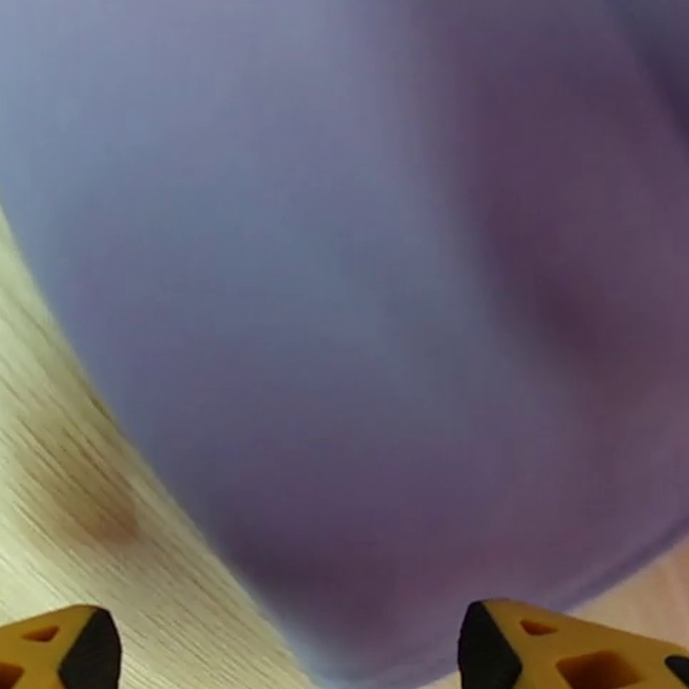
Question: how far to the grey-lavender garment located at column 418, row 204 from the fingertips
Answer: About 7.3 cm.

